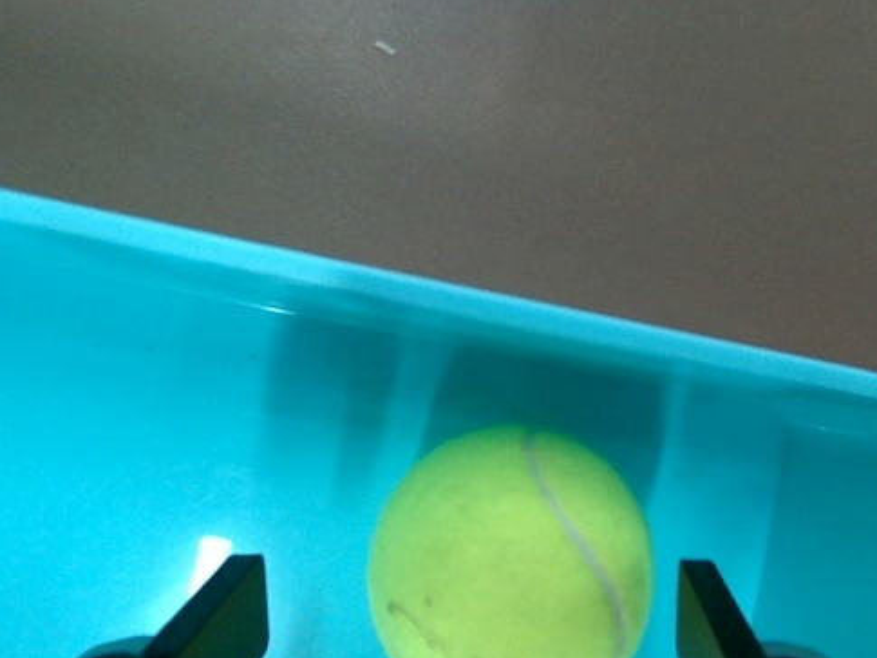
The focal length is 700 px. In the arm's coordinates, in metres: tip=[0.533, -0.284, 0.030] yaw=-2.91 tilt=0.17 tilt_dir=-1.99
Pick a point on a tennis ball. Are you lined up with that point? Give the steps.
Tennis ball: at (510, 563)
Where the gripper would land: (479, 575)
Offset right in the image ≈ 0.005 m
Offset up in the image ≈ 0.010 m
Image right, in the arm's axes = (cos(yaw), sin(yaw)) = (cos(-2.91), sin(-2.91)) = (-0.973, -0.230)
Image up, in the arm's axes = (-sin(yaw), cos(yaw)) = (0.230, -0.973)
Move = offset right · image right + offset up · image up = 0.005 · (-0.973, -0.230) + 0.010 · (0.230, -0.973) = (-0.003, -0.011) m
Target = tip + move = (0.533, -0.284) + (-0.003, -0.011) = (0.530, -0.295) m
Length of the move = √((-0.003)² + (-0.011)²) = 0.011 m
Lined up (within 0.02 m)? 0.011 < 0.02, so yes
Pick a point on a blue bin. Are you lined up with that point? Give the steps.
Blue bin: at (165, 391)
Where the gripper would land: (479, 575)
Offset right in the image ≈ -0.082 m
Offset up in the image ≈ 0.043 m
Image right, in the arm's axes = (cos(yaw), sin(yaw)) = (cos(-2.91), sin(-2.91)) = (-0.973, -0.230)
Image up, in the arm's axes = (-sin(yaw), cos(yaw)) = (0.230, -0.973)
Move = offset right · image right + offset up · image up = -0.082 · (-0.973, -0.230) + 0.043 · (0.230, -0.973) = (0.090, -0.023) m
Target = tip + move = (0.533, -0.284) + (0.090, -0.023) = (0.623, -0.307) m
Length of the move = √(0.090² + (-0.023)²) = 0.093 m
Lined up (within 0.02 m)? 0.093 ≥ 0.02, so no
